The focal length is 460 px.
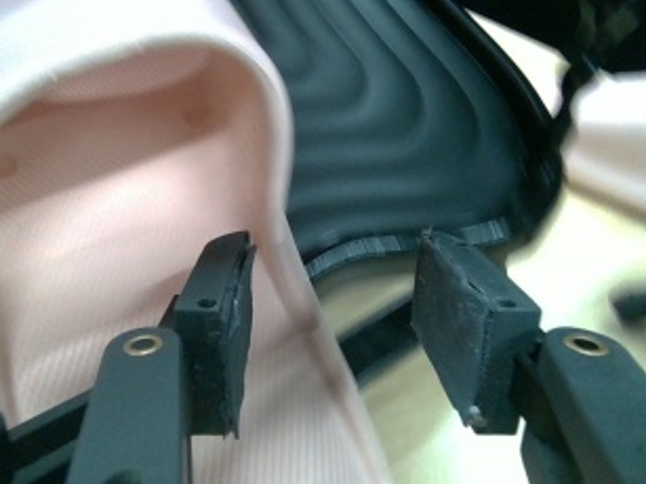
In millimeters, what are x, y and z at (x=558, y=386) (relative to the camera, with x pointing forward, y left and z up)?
(65, -32, -20)

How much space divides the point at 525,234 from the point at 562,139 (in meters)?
0.047

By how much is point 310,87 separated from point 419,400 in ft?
0.573

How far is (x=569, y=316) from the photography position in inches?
11.25

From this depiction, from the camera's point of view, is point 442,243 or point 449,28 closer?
point 442,243

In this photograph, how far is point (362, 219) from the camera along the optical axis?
208mm

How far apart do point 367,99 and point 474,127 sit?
54mm

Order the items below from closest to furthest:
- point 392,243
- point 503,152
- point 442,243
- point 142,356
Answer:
point 142,356 < point 442,243 < point 392,243 < point 503,152

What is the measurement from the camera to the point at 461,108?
0.751 feet

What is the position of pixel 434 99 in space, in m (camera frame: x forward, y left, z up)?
(0.230, -0.054, 0.070)

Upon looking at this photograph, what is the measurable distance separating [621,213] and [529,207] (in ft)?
0.563

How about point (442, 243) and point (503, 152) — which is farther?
point (503, 152)

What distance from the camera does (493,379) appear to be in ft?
0.261

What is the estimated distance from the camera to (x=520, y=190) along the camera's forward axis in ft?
0.723

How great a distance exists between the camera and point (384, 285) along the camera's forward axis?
0.978 ft

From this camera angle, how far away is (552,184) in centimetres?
21.5

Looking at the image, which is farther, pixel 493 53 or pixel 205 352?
pixel 493 53

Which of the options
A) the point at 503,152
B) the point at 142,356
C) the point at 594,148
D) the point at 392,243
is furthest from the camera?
the point at 594,148

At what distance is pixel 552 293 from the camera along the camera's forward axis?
296mm

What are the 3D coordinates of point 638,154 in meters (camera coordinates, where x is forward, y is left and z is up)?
(0.320, -0.209, 0.058)

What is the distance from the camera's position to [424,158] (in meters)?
0.224

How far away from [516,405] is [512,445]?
7.31 inches

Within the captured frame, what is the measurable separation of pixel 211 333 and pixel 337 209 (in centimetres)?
13.9
